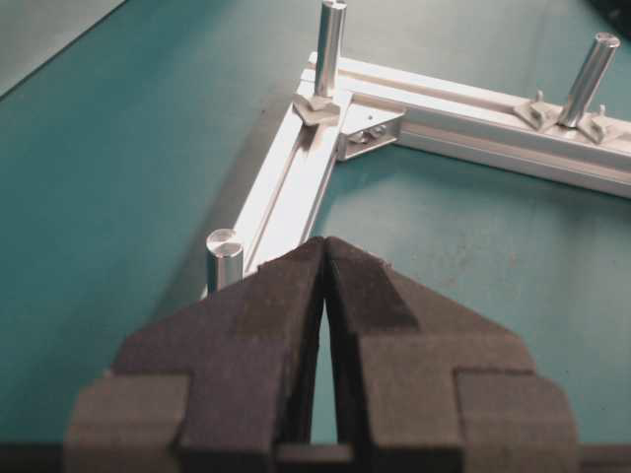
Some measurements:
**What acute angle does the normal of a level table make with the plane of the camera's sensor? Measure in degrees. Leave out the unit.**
47

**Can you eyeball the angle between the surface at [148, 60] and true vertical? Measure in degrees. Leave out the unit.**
90

